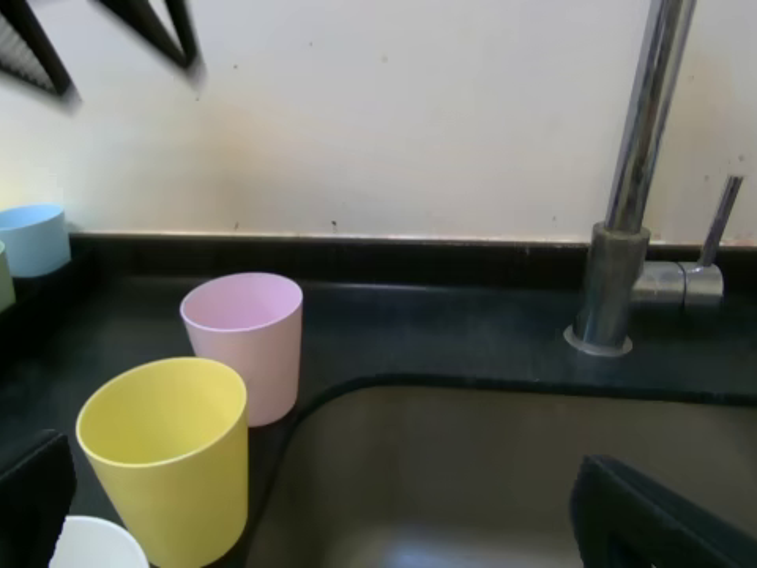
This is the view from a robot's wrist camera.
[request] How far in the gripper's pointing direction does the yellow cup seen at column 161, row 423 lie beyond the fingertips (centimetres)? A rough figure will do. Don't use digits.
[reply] Thirteen centimetres
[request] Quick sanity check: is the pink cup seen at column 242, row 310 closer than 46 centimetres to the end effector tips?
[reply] Yep
